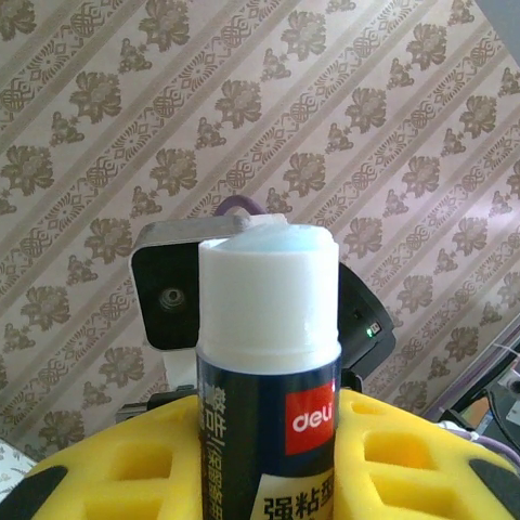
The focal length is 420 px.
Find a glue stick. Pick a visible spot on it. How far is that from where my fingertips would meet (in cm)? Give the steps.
Where the fingertips would meet: at (266, 415), depth: about 9.4 cm
Glue stick: at (268, 347), depth: about 6.2 cm
Forward = object depth - fingertip depth = 6.2 - 9.4 = -3.2 cm
Right of the fingertips: about 0.0 cm
Down from the fingertips: about -2.2 cm
Distance = sqrt(forward^2 + right^2 + down^2) = sqrt((-3.2)^2 + 0.0^2 + (-2.2)^2) = 3.9 cm
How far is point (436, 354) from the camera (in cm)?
75.4
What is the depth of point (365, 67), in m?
0.631
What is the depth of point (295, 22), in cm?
59.9
